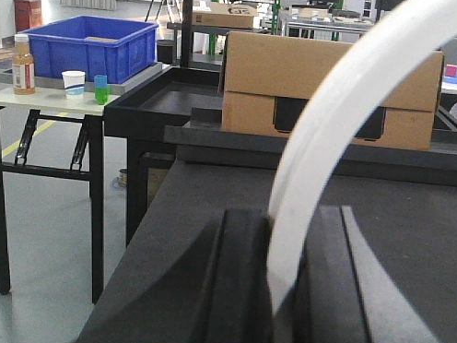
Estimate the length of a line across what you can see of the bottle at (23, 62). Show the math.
Real span ~ 18.4 cm
Opposite edges: (23, 33), (23, 94)
Apparent span = 94 - 33 = 61 px
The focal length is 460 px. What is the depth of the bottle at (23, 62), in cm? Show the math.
Depth = focal length * real span / apparent span = 460 * 18.4 / 61 = 138.8 cm
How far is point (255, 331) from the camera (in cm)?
7.4
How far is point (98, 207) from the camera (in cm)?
143.9
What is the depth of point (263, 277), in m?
0.084
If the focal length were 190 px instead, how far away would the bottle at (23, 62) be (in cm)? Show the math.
Depth = focal length * real span / apparent span = 190 * 18.4 / 61 = 57.3 cm
